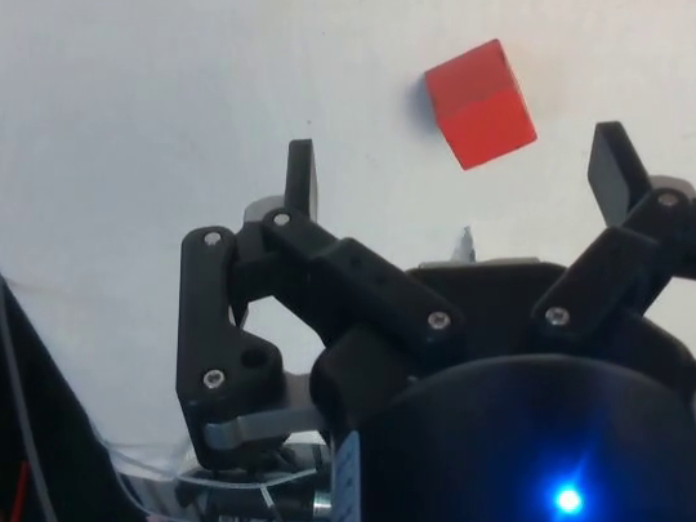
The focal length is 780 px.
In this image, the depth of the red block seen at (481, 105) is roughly 462 mm.
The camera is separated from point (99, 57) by 477 mm.
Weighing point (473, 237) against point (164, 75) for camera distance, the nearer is point (164, 75).
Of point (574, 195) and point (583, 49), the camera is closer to point (583, 49).
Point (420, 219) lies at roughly 605 mm from the camera.
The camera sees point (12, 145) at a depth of 523 mm.
